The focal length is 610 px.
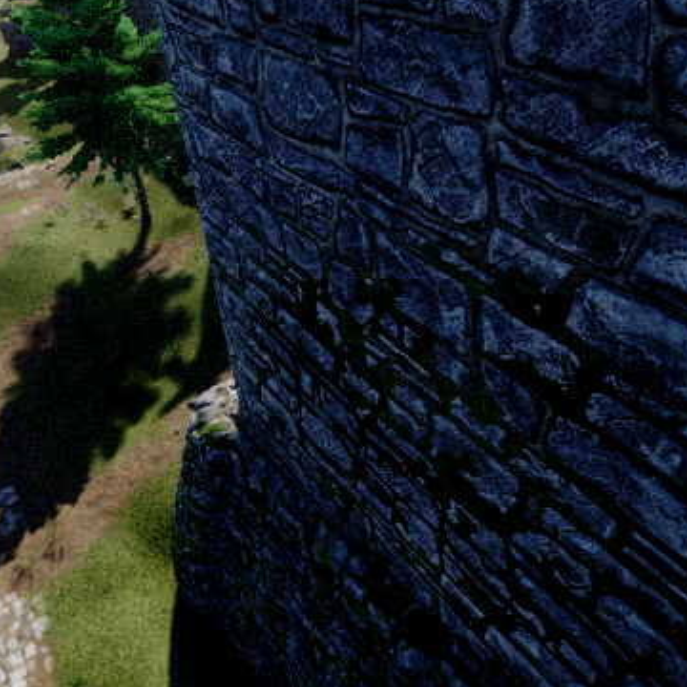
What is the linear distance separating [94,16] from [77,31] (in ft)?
2.85

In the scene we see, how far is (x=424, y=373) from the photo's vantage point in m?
4.35

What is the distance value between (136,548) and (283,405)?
8578mm

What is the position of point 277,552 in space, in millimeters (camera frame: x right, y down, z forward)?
(-955, 2889, 8639)

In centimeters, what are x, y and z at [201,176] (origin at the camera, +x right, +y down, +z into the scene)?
(-143, -168, 590)

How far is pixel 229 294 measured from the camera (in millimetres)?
6791

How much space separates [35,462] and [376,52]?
614 inches

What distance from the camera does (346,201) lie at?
162 inches

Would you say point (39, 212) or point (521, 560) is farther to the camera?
point (39, 212)

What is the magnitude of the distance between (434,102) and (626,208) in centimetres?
109

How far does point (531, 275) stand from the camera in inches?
124

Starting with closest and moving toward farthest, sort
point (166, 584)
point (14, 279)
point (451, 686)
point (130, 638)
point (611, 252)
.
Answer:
point (611, 252), point (451, 686), point (130, 638), point (166, 584), point (14, 279)

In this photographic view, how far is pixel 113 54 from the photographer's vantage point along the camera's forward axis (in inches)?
744

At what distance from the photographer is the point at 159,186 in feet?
82.5

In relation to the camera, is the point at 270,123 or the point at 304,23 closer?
the point at 304,23

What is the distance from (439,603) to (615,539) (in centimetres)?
284

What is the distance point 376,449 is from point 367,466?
42 cm

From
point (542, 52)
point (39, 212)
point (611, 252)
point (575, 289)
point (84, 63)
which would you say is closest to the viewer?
point (542, 52)

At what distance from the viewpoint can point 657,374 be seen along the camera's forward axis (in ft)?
9.36

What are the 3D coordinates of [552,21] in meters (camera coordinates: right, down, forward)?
(0.81, -1.27, 2.42)

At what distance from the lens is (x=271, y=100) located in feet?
14.0

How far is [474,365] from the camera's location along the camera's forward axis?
386cm

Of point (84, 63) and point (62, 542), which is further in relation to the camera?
point (84, 63)
